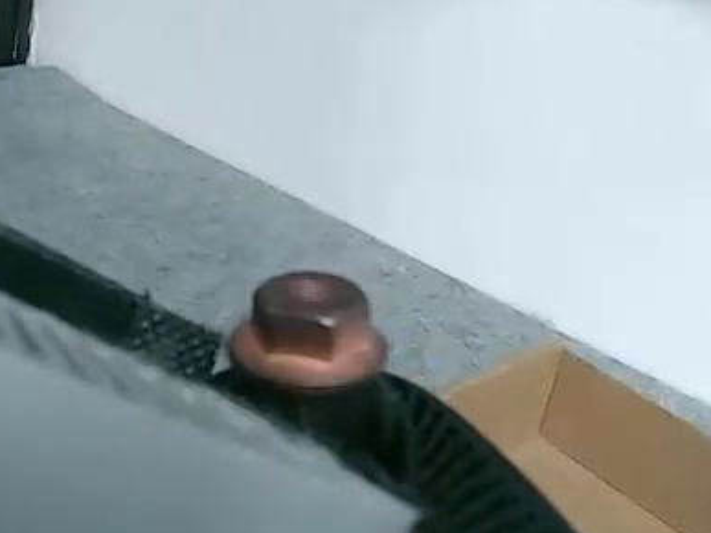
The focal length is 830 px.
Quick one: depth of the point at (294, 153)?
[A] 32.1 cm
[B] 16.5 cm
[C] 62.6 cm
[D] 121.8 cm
C

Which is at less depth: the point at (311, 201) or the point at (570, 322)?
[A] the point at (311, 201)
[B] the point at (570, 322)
B

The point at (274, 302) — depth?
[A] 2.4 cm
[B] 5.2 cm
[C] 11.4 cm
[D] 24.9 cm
C

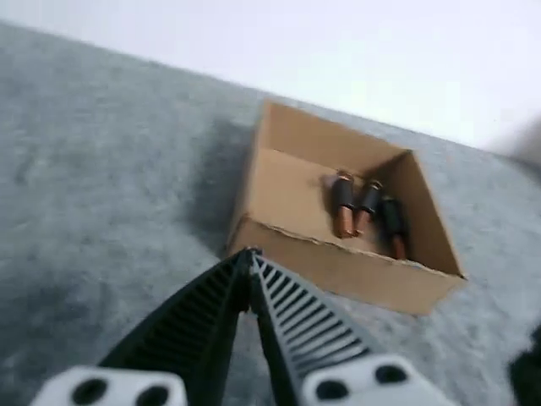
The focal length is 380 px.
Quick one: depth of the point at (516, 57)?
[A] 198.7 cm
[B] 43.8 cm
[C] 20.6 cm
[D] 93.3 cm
B

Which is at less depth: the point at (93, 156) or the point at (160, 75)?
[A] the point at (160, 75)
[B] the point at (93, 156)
B

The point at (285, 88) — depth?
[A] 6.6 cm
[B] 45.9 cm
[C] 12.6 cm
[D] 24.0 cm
B

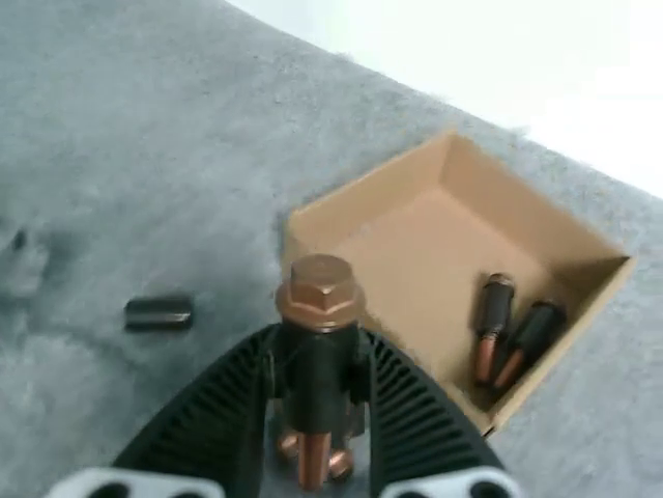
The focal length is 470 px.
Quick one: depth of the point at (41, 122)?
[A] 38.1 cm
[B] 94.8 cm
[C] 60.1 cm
A

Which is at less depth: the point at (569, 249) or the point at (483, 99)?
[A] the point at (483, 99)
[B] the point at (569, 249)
B

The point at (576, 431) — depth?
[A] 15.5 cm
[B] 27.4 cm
B

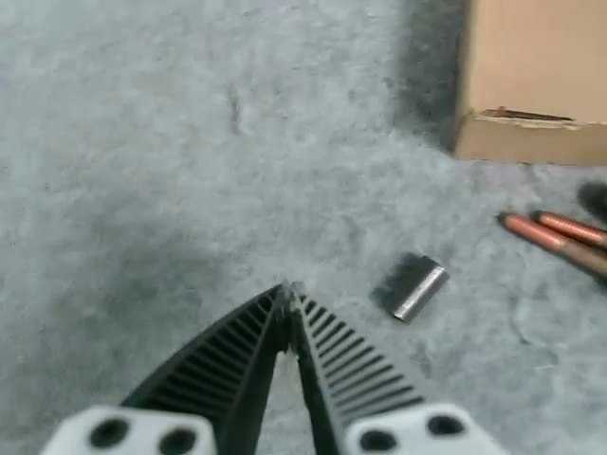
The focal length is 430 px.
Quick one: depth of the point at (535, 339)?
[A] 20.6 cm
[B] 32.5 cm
A

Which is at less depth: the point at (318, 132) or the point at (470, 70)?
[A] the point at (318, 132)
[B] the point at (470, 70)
B

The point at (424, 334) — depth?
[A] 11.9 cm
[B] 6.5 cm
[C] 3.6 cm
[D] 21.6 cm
D

